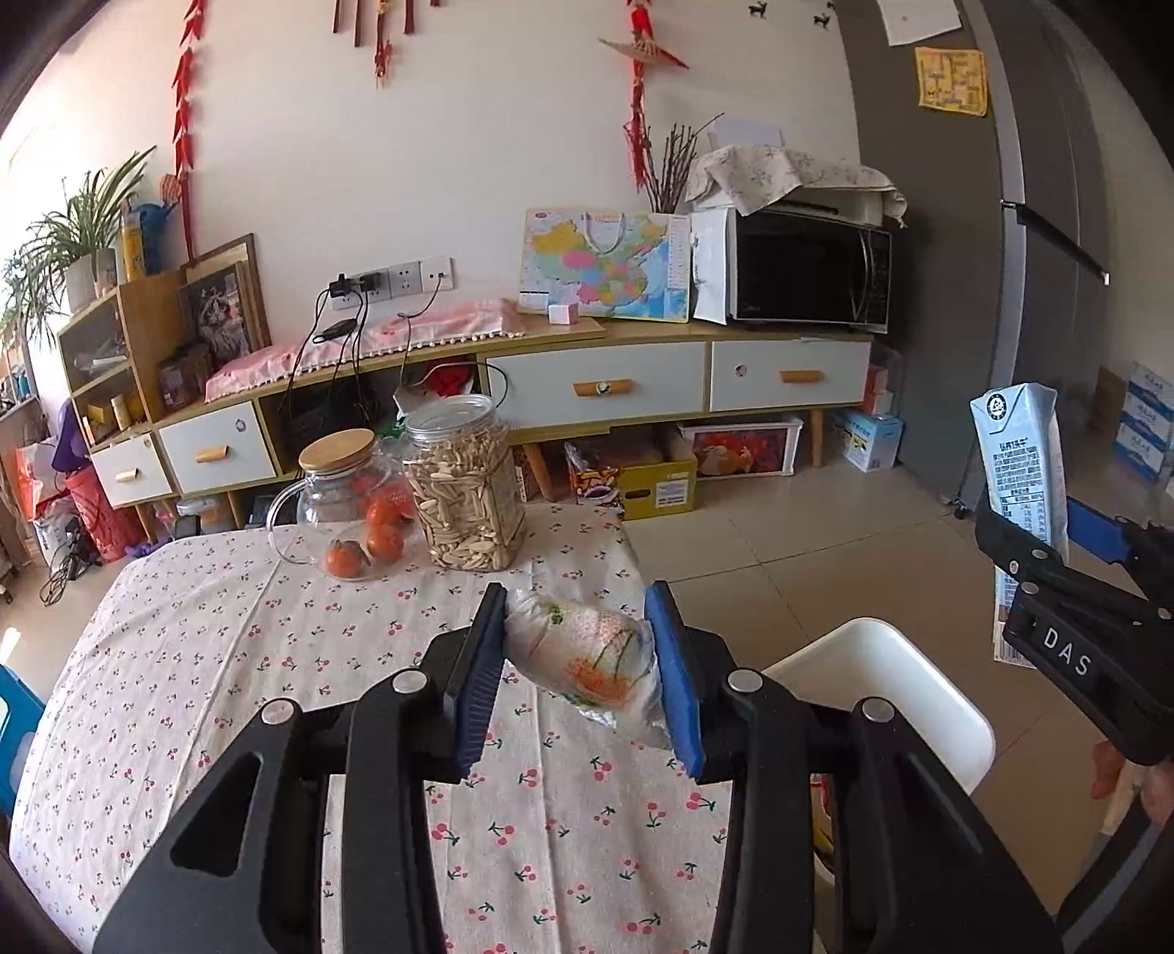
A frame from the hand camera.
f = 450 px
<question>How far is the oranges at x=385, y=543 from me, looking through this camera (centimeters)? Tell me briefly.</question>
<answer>The depth of the oranges at x=385, y=543 is 43.1 cm.</answer>
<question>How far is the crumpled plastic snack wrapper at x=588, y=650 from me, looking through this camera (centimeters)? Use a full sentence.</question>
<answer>The depth of the crumpled plastic snack wrapper at x=588, y=650 is 10.0 cm.</answer>
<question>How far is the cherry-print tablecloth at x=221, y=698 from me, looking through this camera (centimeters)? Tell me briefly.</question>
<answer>The depth of the cherry-print tablecloth at x=221, y=698 is 27.4 cm.</answer>
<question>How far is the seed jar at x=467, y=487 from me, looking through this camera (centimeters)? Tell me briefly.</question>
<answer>The depth of the seed jar at x=467, y=487 is 39.1 cm.</answer>
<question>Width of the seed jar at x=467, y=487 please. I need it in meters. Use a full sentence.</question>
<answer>The breadth of the seed jar at x=467, y=487 is about 0.098 m.</answer>
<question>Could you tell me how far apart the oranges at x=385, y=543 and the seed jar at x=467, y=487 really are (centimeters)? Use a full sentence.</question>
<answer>A straight line from the oranges at x=385, y=543 to the seed jar at x=467, y=487 would be 12.1 cm long.</answer>
